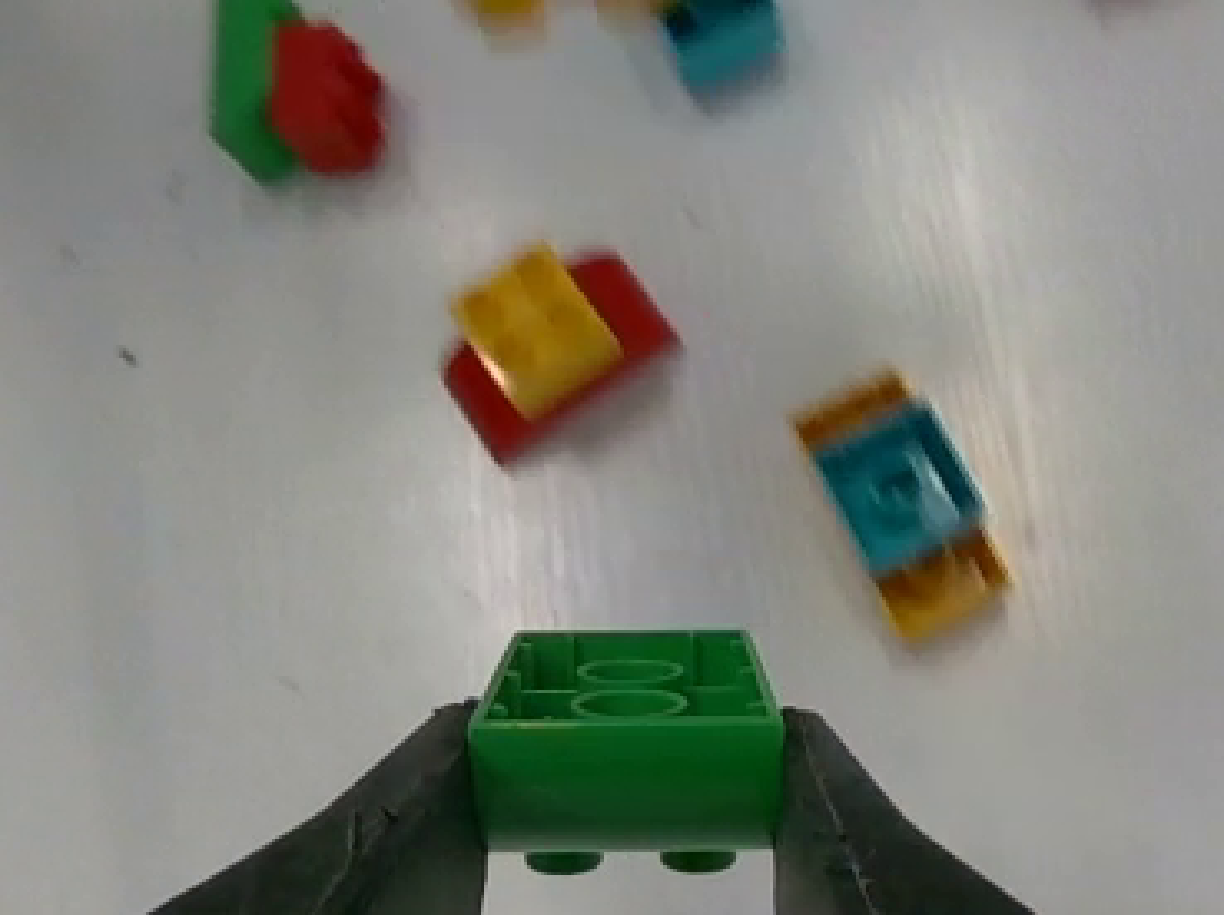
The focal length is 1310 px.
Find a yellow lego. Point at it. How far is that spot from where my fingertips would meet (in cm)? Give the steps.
Where the fingertips would meet: pixel (630, 739), depth ≈ 14.9 cm
Yellow lego: pixel (529, 319), depth ≈ 33.5 cm
Forward = object depth - fingertip depth = 33.5 - 14.9 = 18.6 cm
Right of the fingertips ≈ -3.3 cm
Down from the fingertips ≈ -8.5 cm
Distance = sqrt(forward^2 + right^2 + down^2) = sqrt(18.6^2 + (-3.3)^2 + (-8.5)^2) = 20.7 cm
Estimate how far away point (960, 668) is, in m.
0.34
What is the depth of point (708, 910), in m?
0.34
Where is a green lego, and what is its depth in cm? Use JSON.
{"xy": [247, 11], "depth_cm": 37.4}
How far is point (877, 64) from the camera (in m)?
0.37
